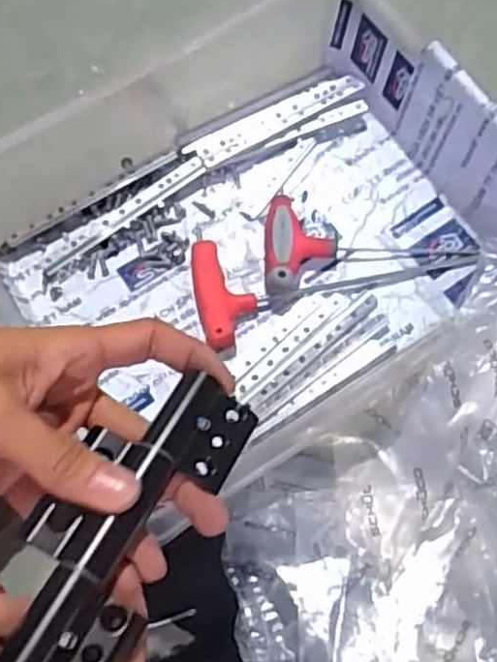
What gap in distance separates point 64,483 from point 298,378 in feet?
0.709

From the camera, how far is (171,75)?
52.0cm

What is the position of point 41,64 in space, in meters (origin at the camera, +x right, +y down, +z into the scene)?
(-0.166, -0.214, 0.574)

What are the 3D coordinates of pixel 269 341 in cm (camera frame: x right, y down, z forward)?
(1.4, 0.7, 47.2)

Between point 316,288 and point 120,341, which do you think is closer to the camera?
point 120,341

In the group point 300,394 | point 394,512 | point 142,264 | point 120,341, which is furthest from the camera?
point 142,264

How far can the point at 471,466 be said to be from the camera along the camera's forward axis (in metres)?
0.384

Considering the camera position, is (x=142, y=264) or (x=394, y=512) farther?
(x=142, y=264)

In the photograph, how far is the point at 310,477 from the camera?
415mm

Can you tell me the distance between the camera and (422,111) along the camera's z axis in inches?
18.74

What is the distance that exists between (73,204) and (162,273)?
0.268 ft

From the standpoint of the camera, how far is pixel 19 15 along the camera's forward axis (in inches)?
23.25

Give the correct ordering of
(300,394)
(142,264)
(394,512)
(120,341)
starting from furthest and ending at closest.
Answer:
(142,264) > (300,394) > (394,512) > (120,341)

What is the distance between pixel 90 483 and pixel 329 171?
317 millimetres

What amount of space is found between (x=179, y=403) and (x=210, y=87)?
1.004 ft

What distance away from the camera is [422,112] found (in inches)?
18.74

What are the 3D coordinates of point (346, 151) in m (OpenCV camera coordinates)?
(0.071, -0.131, 0.514)

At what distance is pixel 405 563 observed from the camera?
36.3cm

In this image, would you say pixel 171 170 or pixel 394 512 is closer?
pixel 394 512

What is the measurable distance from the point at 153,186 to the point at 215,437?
0.829ft

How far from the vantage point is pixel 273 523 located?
39.5 cm

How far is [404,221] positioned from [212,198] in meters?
0.139

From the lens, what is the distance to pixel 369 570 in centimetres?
36.3
